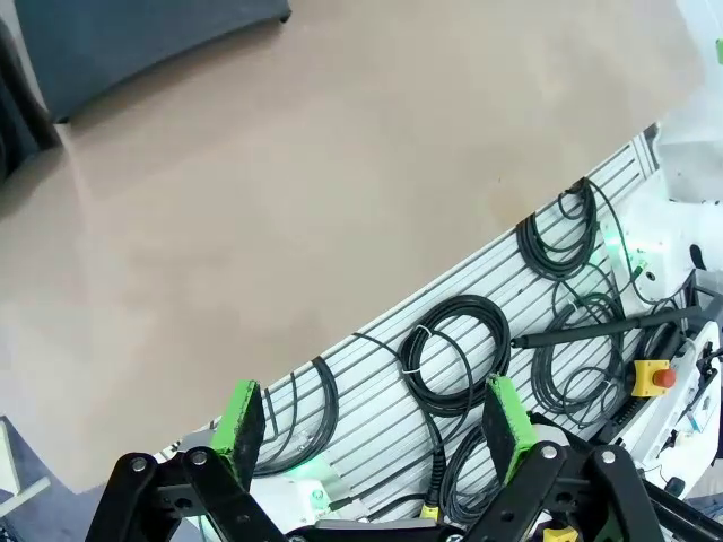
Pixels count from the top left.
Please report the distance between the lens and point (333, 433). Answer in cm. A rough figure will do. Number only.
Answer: 56
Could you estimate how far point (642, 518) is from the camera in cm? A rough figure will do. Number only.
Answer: 6
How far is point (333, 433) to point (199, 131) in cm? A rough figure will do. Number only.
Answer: 43
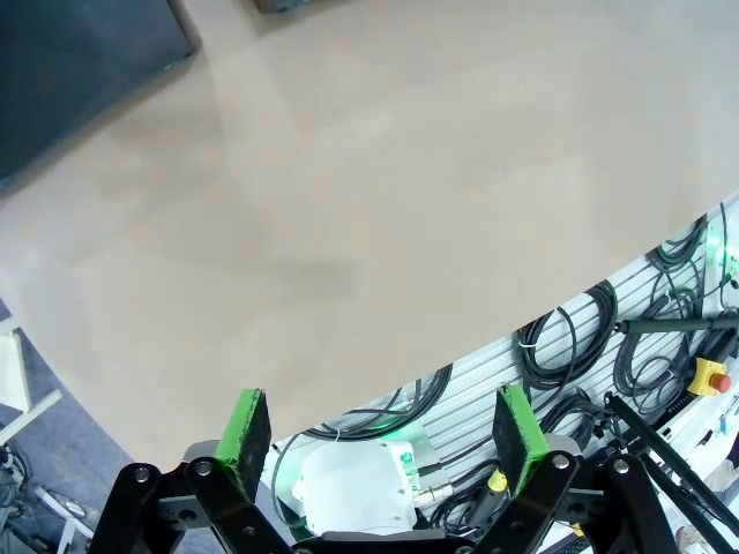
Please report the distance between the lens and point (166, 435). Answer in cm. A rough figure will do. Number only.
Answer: 32
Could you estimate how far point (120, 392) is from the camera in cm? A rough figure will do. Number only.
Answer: 29
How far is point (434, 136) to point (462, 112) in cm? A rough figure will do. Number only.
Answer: 3
